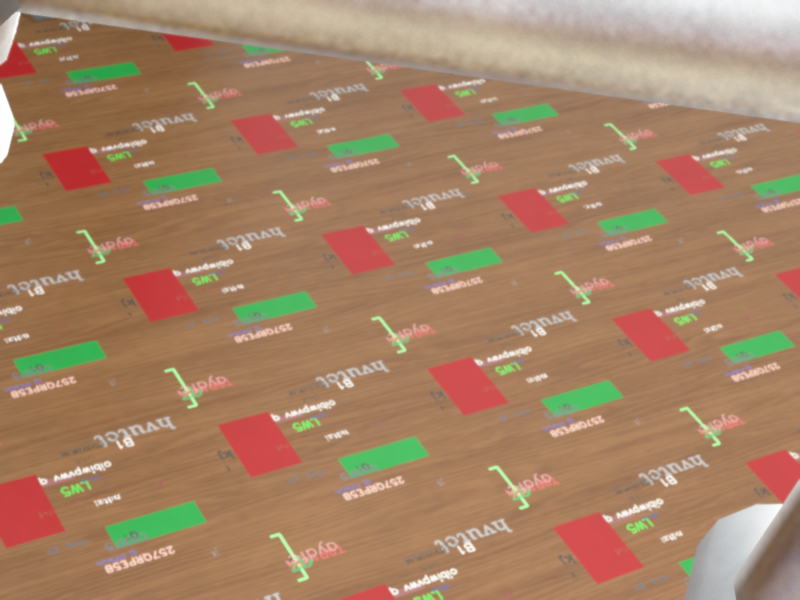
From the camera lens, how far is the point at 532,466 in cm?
203.8

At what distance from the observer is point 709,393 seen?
2.194 metres

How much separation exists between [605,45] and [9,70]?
2061mm

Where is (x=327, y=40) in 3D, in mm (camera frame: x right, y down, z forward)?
(-27, -95, 619)

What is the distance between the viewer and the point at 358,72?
267.6 cm

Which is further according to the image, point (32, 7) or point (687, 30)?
point (32, 7)

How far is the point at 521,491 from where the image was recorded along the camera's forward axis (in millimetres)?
2002

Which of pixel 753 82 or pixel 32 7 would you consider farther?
pixel 32 7

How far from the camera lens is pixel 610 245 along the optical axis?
2.416 m

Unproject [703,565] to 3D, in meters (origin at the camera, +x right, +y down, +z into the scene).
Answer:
(0.152, 0.133, 0.845)

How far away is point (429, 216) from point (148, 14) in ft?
5.850

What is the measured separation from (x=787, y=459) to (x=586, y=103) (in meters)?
0.806

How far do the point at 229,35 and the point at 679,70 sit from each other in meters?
0.168

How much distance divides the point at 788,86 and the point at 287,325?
5.276ft

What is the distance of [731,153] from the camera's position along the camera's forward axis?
265.7cm

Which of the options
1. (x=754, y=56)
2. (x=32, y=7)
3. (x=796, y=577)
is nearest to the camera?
(x=754, y=56)

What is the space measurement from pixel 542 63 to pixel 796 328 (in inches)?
70.81

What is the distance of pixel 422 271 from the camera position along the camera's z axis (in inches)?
90.64

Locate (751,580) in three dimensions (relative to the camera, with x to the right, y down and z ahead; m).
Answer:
(0.164, 0.131, 0.784)

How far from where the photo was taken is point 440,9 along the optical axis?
1.962 ft

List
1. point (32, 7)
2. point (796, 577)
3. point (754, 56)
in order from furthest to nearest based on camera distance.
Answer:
point (796, 577) > point (32, 7) > point (754, 56)

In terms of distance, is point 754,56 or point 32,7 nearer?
point 754,56

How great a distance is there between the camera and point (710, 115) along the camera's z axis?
8.980 feet
